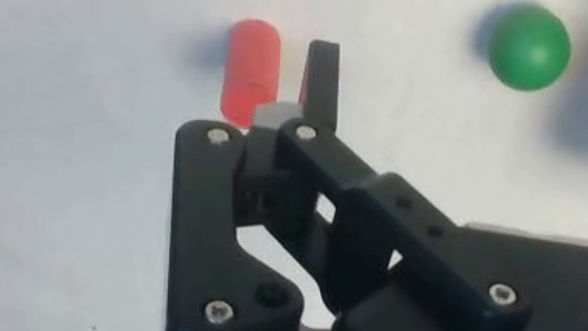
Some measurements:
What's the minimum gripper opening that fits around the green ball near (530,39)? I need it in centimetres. Around 4.2 centimetres
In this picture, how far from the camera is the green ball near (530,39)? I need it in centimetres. Around 47.9 centimetres
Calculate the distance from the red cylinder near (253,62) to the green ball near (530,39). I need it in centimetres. Around 14.3 centimetres
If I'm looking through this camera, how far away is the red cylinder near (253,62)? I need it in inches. Around 19.0 inches
